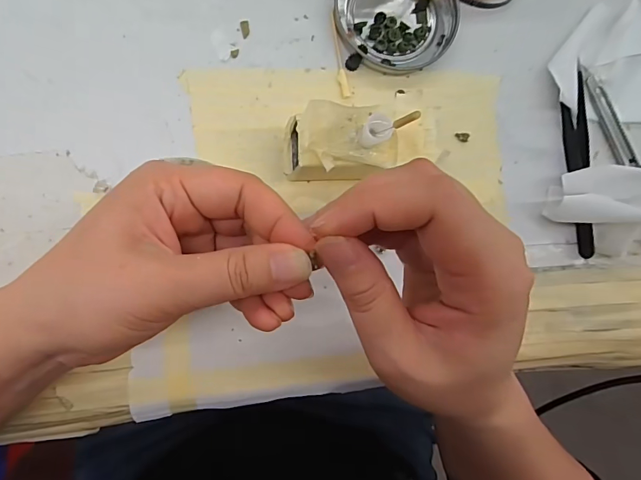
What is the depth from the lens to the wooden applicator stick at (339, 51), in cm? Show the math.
Edges: (331, 19), (350, 99)
Actual size parallel to the image plane ≈ 5.2 cm
Apparent size = √((350 - 331)² + (99 - 19)²) = 82 px
Focal length ≈ 410 px
Depth = focal length × actual size / apparent size = 410 × 5.2 / 82 = 26.0 cm
